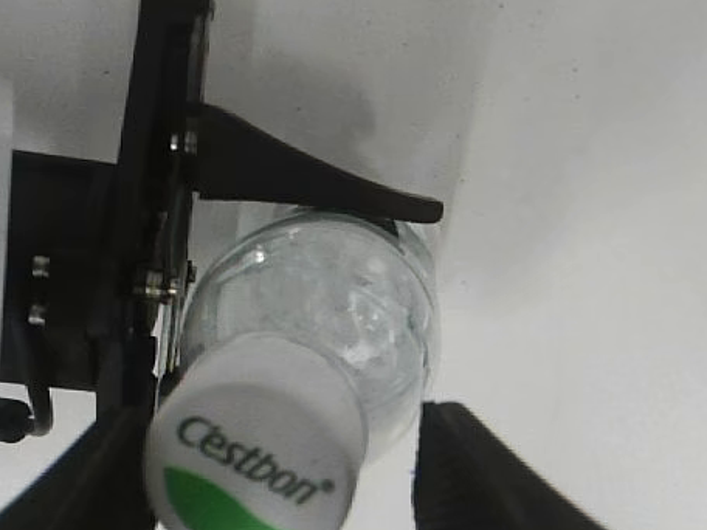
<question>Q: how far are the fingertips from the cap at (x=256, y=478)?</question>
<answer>0.5 inches.</answer>
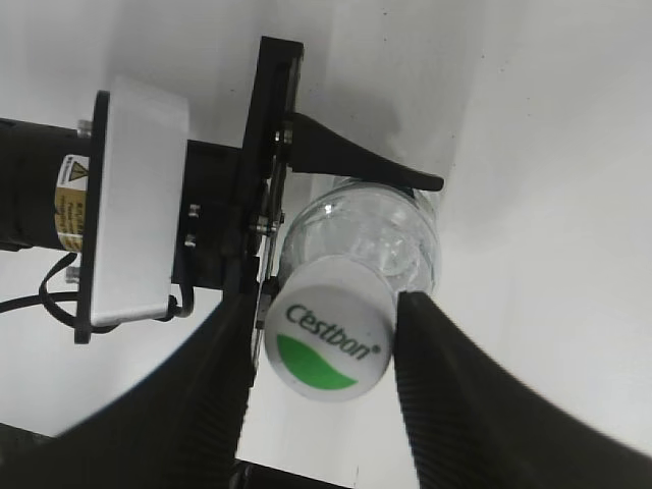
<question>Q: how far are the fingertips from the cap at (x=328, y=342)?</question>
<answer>0.4 inches.</answer>
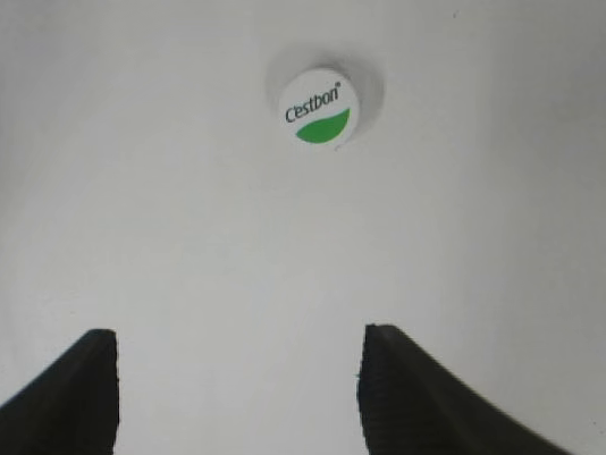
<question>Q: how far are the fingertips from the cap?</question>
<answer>4.7 inches.</answer>
